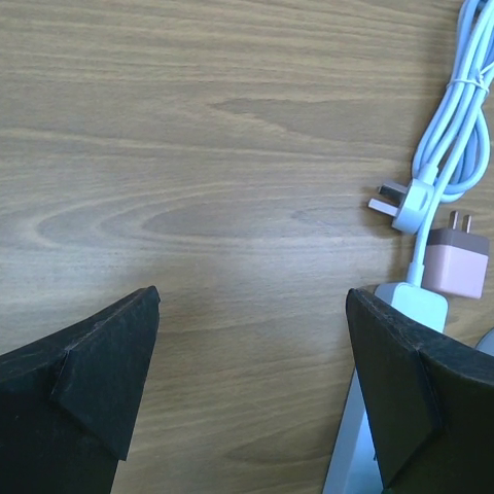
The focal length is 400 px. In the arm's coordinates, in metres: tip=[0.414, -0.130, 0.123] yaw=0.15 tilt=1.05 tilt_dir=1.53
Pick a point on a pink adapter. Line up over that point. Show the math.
Pink adapter: pixel (456, 252)
Going straight down, the gripper lands at: (207, 300)
Offset right in the picture: about 0.166 m
Offset up in the picture: about 0.030 m
Picture right, in the arm's axes = (cos(yaw), sin(yaw)) = (cos(0.15), sin(0.15)) = (0.989, 0.149)
Picture up, in the arm's axes = (-sin(yaw), cos(yaw)) = (-0.149, 0.989)
Move = offset right * picture right + offset up * picture up = 0.166 * (0.989, 0.149) + 0.030 * (-0.149, 0.989) = (0.160, 0.054) m
New position = tip + move = (0.414, -0.130) + (0.160, 0.054) = (0.574, -0.076) m
Distance to move = sqrt(0.160^2 + 0.054^2) = 0.169 m
Lined up before the move (within 0.02 m)? 0.169 >= 0.02, so no
